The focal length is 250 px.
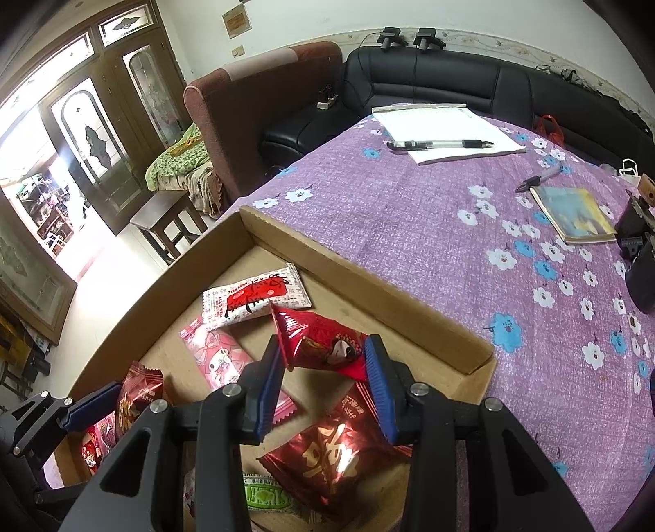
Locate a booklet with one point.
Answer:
[573, 213]

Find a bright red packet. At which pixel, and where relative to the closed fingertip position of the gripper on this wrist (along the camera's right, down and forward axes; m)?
[324, 348], offset (-0.002, -0.005, -0.023)

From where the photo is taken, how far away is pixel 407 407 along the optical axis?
0.072 m

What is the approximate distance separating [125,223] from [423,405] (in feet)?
10.343

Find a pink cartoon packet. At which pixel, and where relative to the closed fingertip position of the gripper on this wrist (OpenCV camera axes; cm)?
(221, 360), offset (-6.2, 1.3, 0.3)

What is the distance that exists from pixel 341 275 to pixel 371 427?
0.276 ft

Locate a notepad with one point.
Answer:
[446,127]

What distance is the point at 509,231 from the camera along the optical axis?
176mm

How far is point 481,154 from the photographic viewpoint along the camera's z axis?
9.86 inches

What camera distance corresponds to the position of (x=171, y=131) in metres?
2.204

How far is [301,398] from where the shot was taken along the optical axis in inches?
5.16

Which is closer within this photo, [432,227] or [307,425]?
[307,425]

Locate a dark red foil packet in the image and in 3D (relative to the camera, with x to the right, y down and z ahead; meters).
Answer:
(139, 395), at (-0.111, 0.071, 0.106)

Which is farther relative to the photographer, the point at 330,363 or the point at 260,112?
the point at 260,112

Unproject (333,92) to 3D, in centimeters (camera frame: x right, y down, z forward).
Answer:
(4.3, -102.8, 114.4)

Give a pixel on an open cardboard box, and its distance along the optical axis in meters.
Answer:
(369, 295), 0.137 meters

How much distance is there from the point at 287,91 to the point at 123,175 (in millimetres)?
2238

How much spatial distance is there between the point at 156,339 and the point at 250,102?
114.9 centimetres

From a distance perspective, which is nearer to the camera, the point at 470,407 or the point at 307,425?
the point at 470,407

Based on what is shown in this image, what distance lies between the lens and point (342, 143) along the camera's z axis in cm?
30.7

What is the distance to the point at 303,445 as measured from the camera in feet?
0.338

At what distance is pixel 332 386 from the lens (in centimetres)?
13.3

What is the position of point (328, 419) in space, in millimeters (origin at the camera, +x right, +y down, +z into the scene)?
(1, 71, 109)
